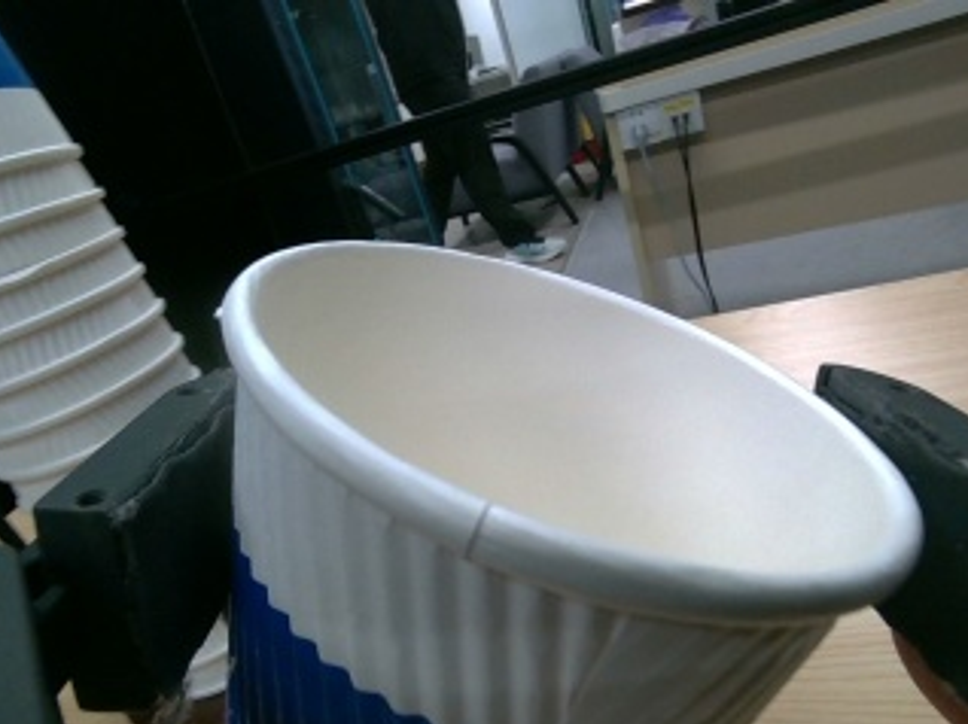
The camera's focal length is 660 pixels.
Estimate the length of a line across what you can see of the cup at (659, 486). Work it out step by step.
Real span ≈ 7.2 cm
Endpoints: (235, 486), (905, 486)
Span in pixels = 905 − 235 = 670 px
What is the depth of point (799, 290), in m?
1.913
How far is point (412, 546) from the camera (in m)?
0.052
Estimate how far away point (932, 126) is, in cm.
127.7
